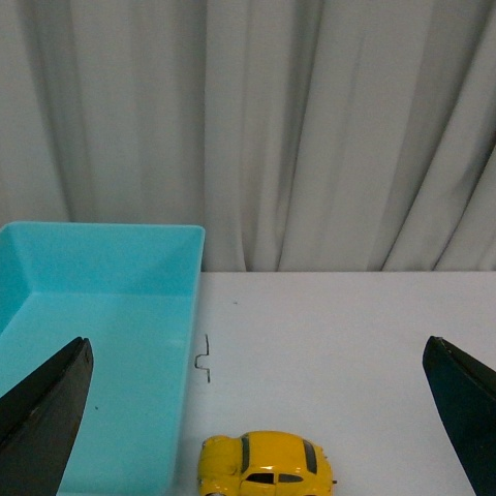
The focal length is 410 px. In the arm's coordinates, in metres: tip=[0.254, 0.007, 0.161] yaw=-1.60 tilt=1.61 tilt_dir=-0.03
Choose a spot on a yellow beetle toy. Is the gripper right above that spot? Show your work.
Yellow beetle toy: pixel (266, 463)
Spot straight below the gripper: below the image
Offset right in the image ~ 0.034 m
Offset up in the image ~ 0.116 m
Image right, in the arm's axes = (cos(yaw), sin(yaw)) = (cos(-1.60), sin(-1.60)) = (-0.029, -1.000)
Image up, in the arm's axes = (-sin(yaw), cos(yaw)) = (1.000, -0.029)
Move = offset right * image right + offset up * image up = 0.034 * (-0.029, -1.000) + 0.116 * (1.000, -0.029) = (0.115, -0.037) m
Target = tip + move = (0.254, 0.007) + (0.115, -0.037) = (0.369, -0.030) m
Length of the move = sqrt(0.115**2 + (-0.037)**2) = 0.121 m
Lined up (within 0.02 m)? 0.121 >= 0.02, so no
